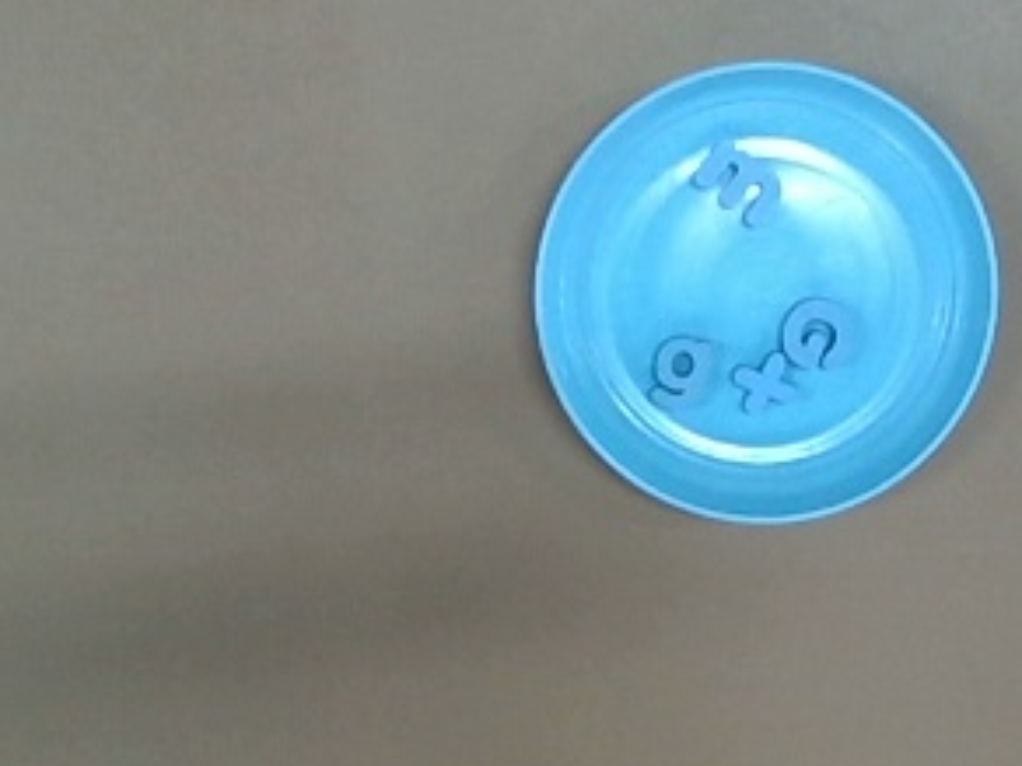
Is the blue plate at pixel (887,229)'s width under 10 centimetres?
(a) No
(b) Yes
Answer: a
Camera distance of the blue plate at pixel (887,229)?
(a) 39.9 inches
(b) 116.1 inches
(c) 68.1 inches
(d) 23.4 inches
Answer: d
